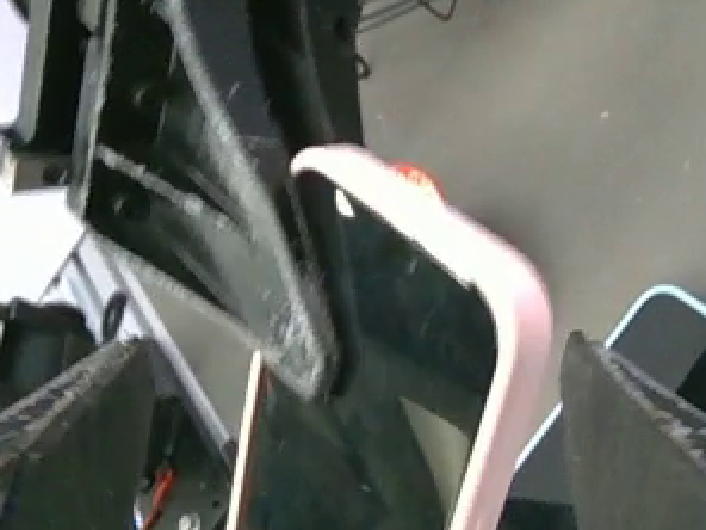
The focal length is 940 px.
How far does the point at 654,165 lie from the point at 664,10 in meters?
0.09

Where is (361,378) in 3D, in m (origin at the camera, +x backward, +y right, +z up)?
(-0.194, 0.002, -0.023)

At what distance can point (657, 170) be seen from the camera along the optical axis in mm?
443

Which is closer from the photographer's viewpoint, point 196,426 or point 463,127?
point 463,127

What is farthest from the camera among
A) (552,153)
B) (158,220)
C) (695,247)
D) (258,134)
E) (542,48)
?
(542,48)

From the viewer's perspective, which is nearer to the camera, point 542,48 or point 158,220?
point 158,220

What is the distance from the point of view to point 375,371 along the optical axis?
190 millimetres

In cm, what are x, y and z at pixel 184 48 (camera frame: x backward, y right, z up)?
(-19.6, -3.5, 4.5)

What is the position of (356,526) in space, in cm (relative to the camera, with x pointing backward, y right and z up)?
(-20.3, 0.1, -5.6)

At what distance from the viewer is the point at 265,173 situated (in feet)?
0.65

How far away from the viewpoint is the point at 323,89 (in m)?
0.21

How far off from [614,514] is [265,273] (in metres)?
0.10

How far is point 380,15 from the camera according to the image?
674mm

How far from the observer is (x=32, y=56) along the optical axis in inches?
8.84

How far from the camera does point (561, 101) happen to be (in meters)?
0.51

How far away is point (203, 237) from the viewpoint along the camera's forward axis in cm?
21.9

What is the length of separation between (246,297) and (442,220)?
0.194 ft

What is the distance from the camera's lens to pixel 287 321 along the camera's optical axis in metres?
0.20

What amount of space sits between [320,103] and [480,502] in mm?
95

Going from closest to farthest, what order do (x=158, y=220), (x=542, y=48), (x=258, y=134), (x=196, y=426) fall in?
(x=258, y=134) → (x=158, y=220) → (x=542, y=48) → (x=196, y=426)

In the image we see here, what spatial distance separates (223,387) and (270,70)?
0.43 m

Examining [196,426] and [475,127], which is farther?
[196,426]

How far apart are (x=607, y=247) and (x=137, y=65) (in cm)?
29.2
